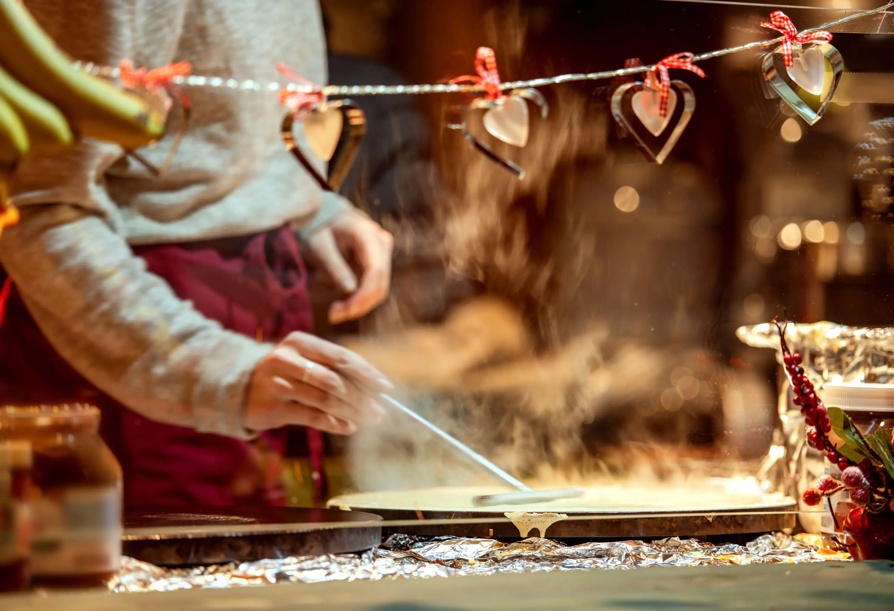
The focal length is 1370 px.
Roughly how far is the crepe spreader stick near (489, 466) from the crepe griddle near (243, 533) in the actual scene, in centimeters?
About 28.8 cm.
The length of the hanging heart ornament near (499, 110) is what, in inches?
That's around 4.8 in.
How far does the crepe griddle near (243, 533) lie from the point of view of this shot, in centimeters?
Estimated at 103.0 cm.
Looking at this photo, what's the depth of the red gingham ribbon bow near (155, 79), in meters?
1.116 m or so.
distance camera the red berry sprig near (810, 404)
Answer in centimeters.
I'd estimate 100.1 cm.
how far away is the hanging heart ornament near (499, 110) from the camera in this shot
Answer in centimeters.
The hanging heart ornament near (499, 110) sits about 120.2 cm away.
